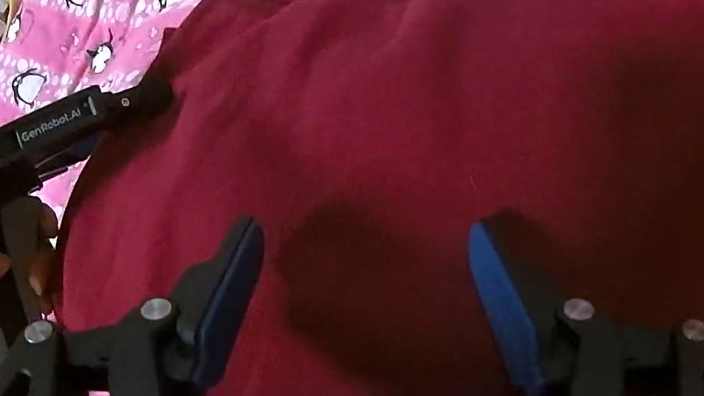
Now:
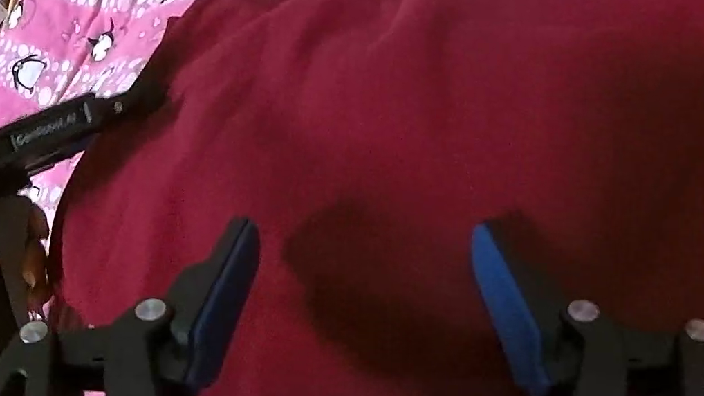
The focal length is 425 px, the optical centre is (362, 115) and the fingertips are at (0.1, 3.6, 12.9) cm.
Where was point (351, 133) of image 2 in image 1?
[354, 137]
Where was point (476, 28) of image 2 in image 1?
[484, 27]
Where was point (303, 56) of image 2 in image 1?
[305, 62]
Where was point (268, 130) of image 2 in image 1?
[269, 136]
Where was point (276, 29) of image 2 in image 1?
[276, 35]
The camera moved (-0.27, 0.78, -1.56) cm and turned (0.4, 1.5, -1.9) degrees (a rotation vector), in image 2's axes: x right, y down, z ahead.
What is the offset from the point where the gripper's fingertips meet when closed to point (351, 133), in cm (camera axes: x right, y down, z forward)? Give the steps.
Match in image 1: (354, 137)
Lens distortion: small
With the camera's turn undone = (354, 137) rotated by (-0.4, -1.5, 1.9) degrees = (342, 140)
Parallax in x = 342 − 351 = -9 px, too small to triangulate
Depth by eye ≈ 17.3 cm
Right of the camera = (x − centre x) × depth ÷ focal length = (351 − 362) × 17.3 ÷ 425 = -0.4 cm
Down from the camera = (y − centre y) × depth ÷ focal length = (133 − 115) × 17.3 ÷ 425 = 0.7 cm
Offset = (right, down, depth) − fingertips = (-0.4, 0.7, 17.3) − (0.1, 3.6, 12.9) = (-0.5, -2.9, 4.4) cm
Is that point where the fingertips would close? no
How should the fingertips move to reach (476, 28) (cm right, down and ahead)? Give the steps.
Match in image 1: (484, 27)
Lens distortion: small
With the camera's turn undone = (484, 27) rotated by (-0.4, -1.5, 1.9) degrees = (475, 35)
Parallax in y = 35 − 28 = 7 px, too small to triangulate
Depth by eye ≈ 17.8 cm
Right of the camera ≈ 5.0 cm
Down from the camera ≈ -3.8 cm
Offset = (right, down, depth) − fingertips = (5.0, -3.8, 17.8) − (0.1, 3.6, 12.9) = (4.9, -7.4, 4.9) cm
Is that point where the fingertips would close? no
